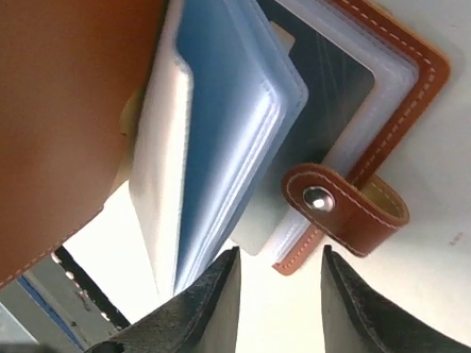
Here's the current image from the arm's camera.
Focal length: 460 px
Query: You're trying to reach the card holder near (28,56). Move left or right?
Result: left
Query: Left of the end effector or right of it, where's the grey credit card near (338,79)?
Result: right
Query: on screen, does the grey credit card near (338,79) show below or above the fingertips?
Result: above
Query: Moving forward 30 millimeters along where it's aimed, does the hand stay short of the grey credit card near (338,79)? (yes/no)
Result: no
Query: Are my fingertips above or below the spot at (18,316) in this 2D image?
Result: above
